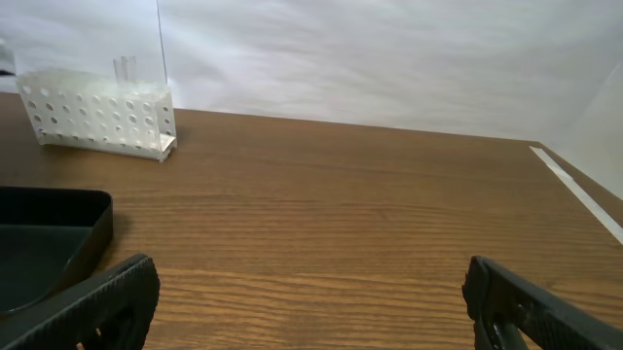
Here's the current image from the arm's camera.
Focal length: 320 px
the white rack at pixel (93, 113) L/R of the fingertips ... Left.
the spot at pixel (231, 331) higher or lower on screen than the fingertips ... Lower.
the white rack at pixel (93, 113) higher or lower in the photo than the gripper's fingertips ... Higher.
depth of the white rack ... 41.2 cm.
